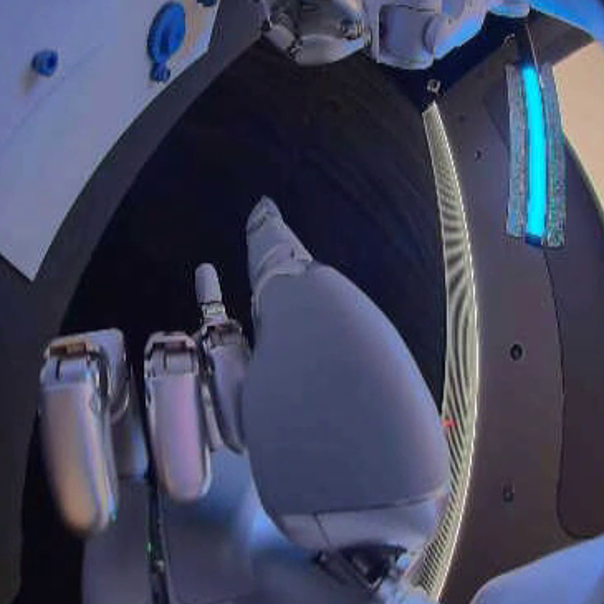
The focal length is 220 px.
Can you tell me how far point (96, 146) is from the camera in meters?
0.150

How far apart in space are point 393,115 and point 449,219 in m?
0.891

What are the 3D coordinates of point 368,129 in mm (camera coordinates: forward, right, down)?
(1353, 479, -939)

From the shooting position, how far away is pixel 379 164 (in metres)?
1.316

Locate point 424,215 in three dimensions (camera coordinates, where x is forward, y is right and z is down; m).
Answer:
(1.557, 0.949, -0.524)

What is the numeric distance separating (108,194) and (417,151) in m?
2.365

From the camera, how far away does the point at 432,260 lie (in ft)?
4.896

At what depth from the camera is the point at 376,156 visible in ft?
4.329

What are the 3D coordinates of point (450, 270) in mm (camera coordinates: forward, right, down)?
(1587, 1192, -204)

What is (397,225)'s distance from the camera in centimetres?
128.1

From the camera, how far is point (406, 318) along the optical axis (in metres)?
1.166

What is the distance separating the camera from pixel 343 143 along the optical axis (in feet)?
3.742

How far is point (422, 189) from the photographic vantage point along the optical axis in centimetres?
166.6

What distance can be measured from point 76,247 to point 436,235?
6.616ft

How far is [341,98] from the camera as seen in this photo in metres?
1.277
